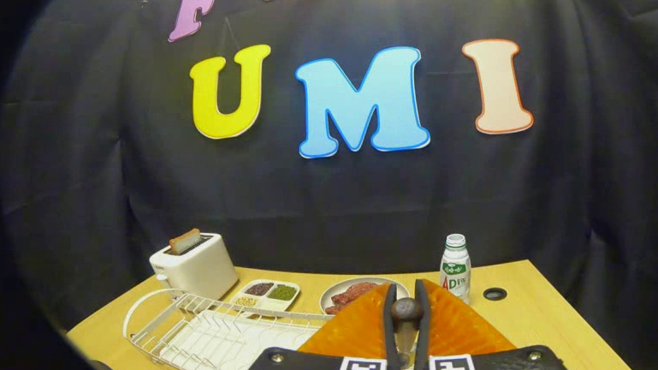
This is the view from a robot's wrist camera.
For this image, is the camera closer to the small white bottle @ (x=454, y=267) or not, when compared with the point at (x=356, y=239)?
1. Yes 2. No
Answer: 1
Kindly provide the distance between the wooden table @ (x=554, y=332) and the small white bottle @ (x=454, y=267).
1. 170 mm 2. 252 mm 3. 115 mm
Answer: 2
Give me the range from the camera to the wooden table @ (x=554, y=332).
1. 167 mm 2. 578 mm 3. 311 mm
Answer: 3
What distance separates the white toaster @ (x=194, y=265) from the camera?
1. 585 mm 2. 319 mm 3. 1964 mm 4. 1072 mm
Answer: 1
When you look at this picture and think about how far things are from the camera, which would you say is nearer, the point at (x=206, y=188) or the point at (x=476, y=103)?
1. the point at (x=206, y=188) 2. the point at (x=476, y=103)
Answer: 2
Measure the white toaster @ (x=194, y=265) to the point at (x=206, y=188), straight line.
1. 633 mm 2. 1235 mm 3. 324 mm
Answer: 3
